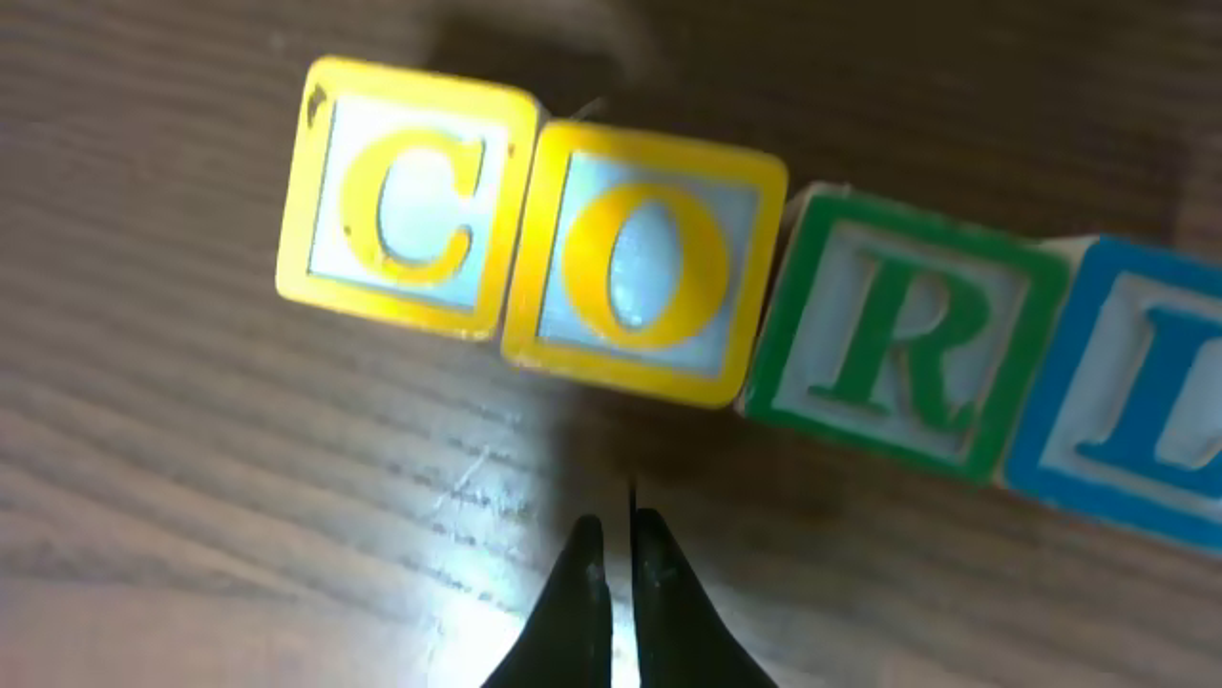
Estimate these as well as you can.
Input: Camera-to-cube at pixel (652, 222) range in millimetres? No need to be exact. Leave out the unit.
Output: 72
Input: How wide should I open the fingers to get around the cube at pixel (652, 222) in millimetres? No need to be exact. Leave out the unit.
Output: 29
